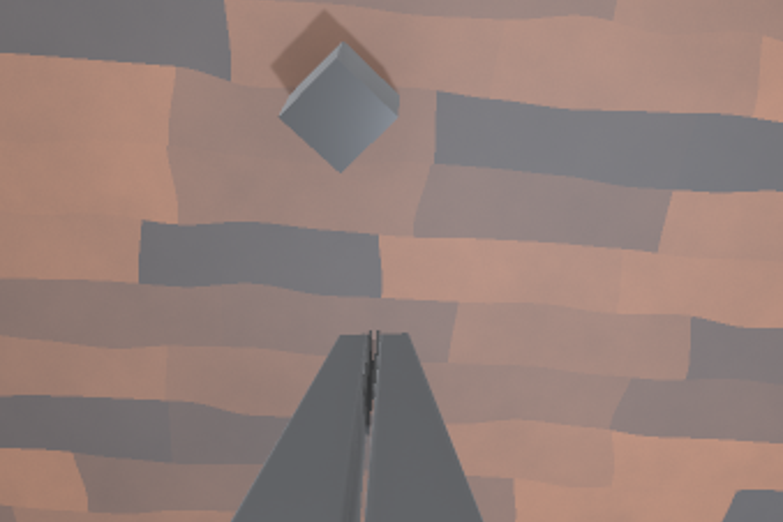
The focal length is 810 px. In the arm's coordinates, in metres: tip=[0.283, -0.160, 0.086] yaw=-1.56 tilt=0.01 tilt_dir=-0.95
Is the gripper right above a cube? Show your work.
Cube: at (340, 107)
Going straight down, the gripper lands at: (391, 119)
Error right in the picture ≈ -0.016 m
Error up in the picture ≈ 0.013 m
Picture right, in the arm's axes = (cos(yaw), sin(yaw)) = (cos(-1.56), sin(-1.56)) = (0.011, -1.000)
Picture up, in the arm's axes = (-sin(yaw), cos(yaw)) = (1.000, 0.011)
Move = error right * picture right + error up * picture up = -0.016 * (0.011, -1.000) + 0.013 * (1.000, 0.011) = (0.013, 0.016) m
Target = tip + move = (0.283, -0.160) + (0.013, 0.016) = (0.296, -0.144) m
Length of the move = sqrt(0.013^2 + 0.016^2) = 0.021 m
Lined up (within 0.02 m)? 0.021 >= 0.02, so no
